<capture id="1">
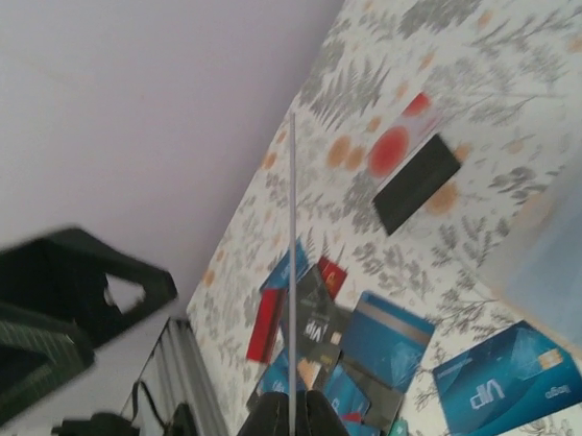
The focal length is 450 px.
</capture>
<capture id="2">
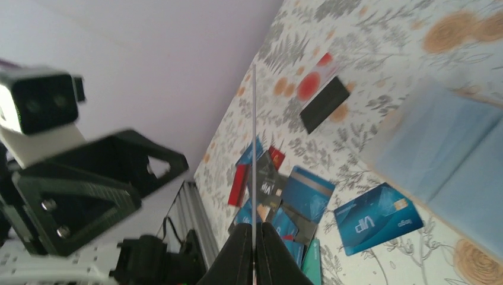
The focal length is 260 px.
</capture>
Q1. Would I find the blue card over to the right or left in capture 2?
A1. right

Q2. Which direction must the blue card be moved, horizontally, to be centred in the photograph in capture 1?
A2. left

